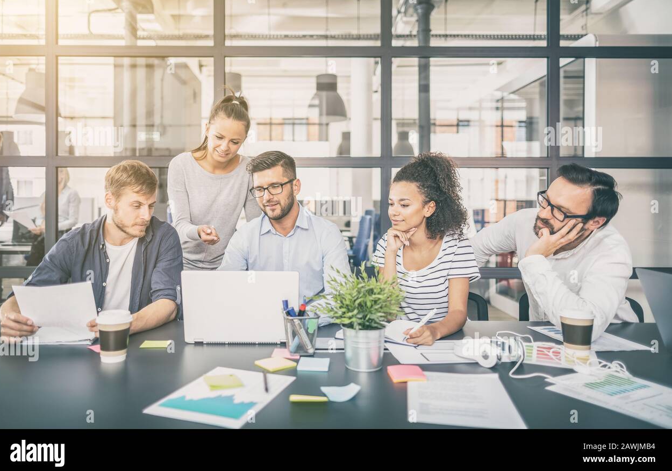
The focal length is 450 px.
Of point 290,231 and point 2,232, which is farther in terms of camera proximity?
point 2,232

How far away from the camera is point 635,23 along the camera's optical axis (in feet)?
12.5

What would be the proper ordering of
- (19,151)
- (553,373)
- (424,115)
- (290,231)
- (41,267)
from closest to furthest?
(553,373)
(41,267)
(290,231)
(19,151)
(424,115)

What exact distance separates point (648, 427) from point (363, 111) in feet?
18.7

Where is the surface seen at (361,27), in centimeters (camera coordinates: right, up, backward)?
(35, 289, -618)

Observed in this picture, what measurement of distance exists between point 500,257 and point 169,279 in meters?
2.62

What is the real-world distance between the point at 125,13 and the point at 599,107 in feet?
13.8

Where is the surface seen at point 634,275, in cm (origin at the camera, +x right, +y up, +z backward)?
(226, -30, -341)

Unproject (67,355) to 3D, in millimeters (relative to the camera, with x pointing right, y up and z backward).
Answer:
(-841, -375, -1396)

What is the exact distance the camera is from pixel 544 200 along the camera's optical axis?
2.31 metres

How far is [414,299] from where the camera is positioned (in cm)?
210

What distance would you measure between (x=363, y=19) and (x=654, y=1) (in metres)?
3.28

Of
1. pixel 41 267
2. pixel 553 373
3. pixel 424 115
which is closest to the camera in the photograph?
pixel 553 373

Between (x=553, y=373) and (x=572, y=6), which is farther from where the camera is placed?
(x=572, y=6)

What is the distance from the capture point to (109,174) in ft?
6.98

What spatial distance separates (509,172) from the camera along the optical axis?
3.63 meters

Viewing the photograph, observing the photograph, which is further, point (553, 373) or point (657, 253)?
point (657, 253)

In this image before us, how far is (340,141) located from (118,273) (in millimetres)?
3873

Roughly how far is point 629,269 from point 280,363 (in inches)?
60.5

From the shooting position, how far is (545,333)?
1.68m

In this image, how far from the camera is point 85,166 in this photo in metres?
3.24

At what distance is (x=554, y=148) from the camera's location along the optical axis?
331cm

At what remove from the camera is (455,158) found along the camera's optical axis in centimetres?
332
